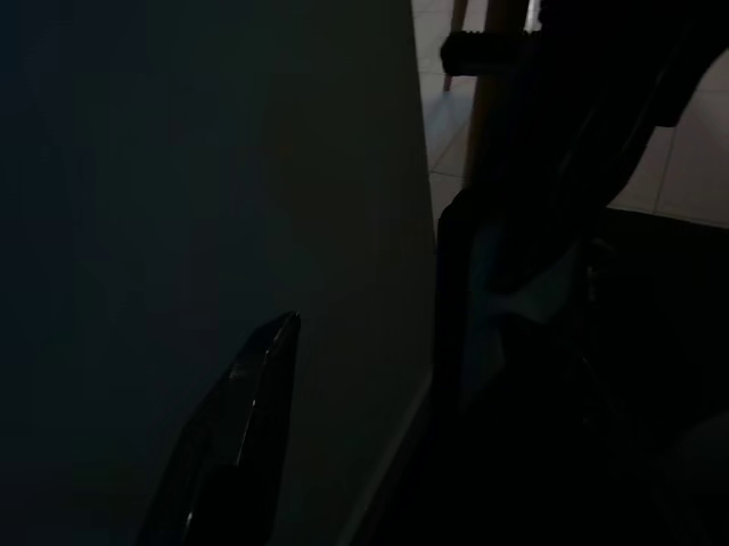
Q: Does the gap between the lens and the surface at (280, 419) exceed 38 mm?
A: yes
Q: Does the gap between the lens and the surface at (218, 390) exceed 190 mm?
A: no
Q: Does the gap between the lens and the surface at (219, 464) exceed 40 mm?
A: yes
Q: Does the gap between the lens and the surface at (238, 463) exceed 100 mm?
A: no
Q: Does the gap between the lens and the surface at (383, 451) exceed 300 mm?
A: yes
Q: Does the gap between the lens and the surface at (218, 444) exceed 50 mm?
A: yes
